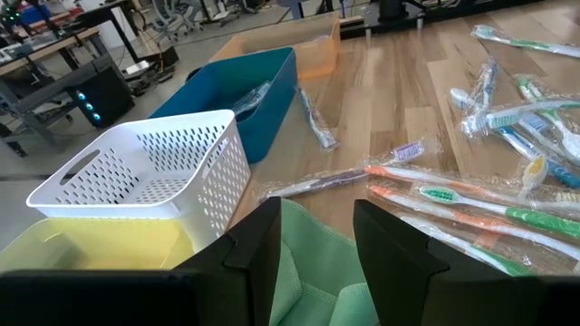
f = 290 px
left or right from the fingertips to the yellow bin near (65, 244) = left
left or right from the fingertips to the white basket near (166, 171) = left
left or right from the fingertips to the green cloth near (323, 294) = right
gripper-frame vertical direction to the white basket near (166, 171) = down
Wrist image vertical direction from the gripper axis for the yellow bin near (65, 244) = down
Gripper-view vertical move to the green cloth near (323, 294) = down
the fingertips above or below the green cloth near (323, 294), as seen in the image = above
